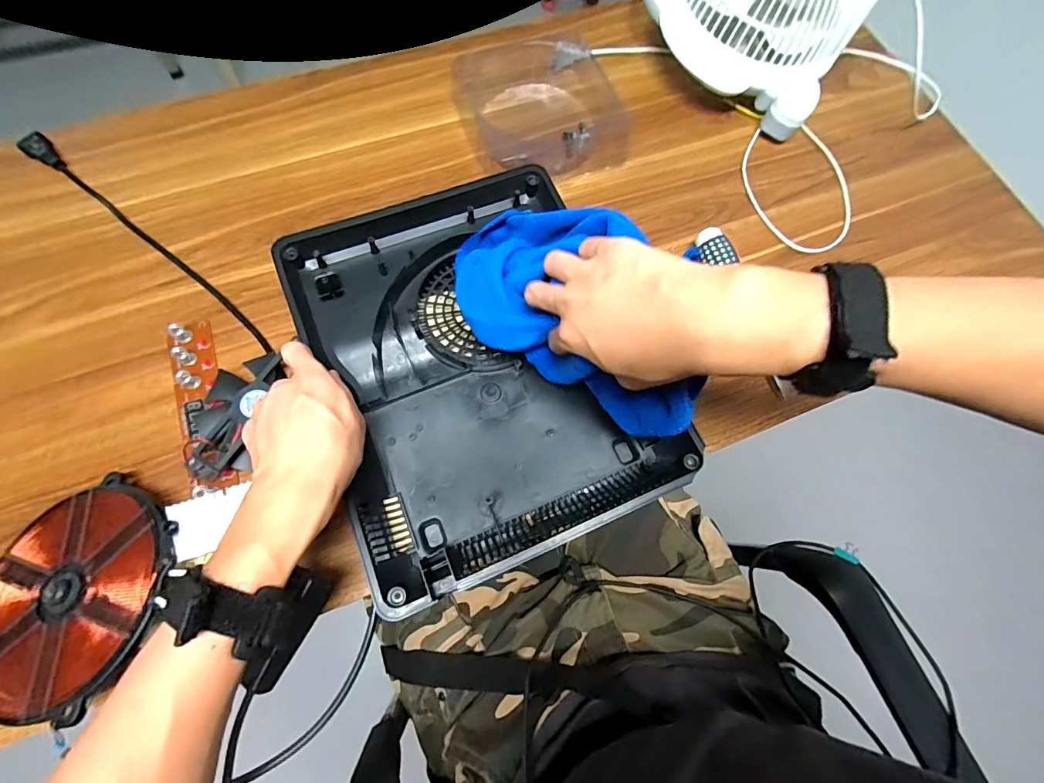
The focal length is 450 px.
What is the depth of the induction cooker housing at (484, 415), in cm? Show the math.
Endpoints: (421, 197), (529, 561)
Actual span: about 34.2 cm
Span in the image = sqrt((529 - 421)^2 + (561 - 197)^2) = 380 px
Depth = focal length * actual span / span in the image = 450 * 34.2 / 380 = 40.5 cm
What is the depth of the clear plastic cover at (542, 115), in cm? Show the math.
Endpoints: (458, 109), (626, 110)
Actual span: about 19.8 cm
Span in the image = sqrt((626 - 458)^2 + (110 - 109)^2) = 168 px
Depth = focal length * actual span / span in the image = 450 * 19.8 / 168 = 53.0 cm
